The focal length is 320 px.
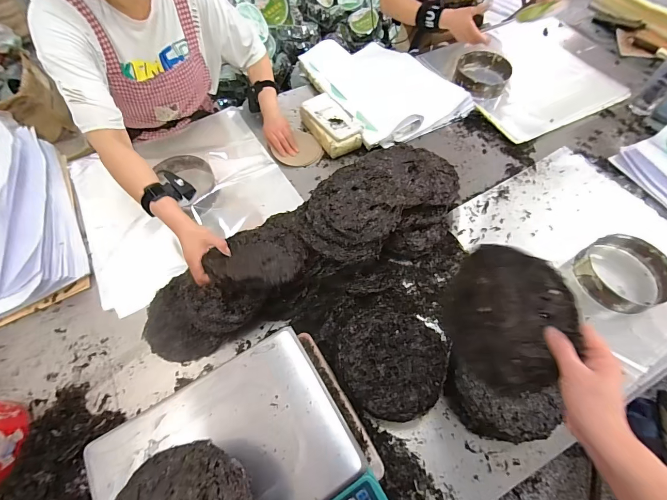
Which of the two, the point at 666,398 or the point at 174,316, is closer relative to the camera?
the point at 174,316

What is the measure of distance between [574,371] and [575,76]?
48.25 inches

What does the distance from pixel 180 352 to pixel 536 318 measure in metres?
0.646

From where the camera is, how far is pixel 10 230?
0.755 metres

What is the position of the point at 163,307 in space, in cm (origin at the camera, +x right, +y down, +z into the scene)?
(-37.6, 12.7, 71.6)

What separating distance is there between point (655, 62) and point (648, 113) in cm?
32.5

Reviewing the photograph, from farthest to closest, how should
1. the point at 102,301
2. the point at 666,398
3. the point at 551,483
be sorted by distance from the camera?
the point at 551,483
the point at 666,398
the point at 102,301

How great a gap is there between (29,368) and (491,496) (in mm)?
919

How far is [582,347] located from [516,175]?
667 millimetres

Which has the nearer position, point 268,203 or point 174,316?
point 174,316

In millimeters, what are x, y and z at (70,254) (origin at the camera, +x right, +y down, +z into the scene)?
(-626, 10, 771)

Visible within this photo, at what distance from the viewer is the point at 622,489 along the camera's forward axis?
30.6cm

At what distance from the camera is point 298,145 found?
37.75 inches

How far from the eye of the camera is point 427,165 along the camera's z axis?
2.644 ft

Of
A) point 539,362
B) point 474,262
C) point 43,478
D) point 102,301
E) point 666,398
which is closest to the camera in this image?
point 539,362

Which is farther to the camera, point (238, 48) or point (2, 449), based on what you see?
point (238, 48)

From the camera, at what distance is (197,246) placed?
0.620 metres

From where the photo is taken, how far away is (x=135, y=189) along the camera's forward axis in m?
0.669

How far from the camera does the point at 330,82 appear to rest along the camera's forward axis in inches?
41.39

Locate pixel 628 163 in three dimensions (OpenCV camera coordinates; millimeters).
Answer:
(819, -239, 901)

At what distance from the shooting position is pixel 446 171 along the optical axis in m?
0.814

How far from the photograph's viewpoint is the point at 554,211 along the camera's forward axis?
850 millimetres

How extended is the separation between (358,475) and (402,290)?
1.269 feet
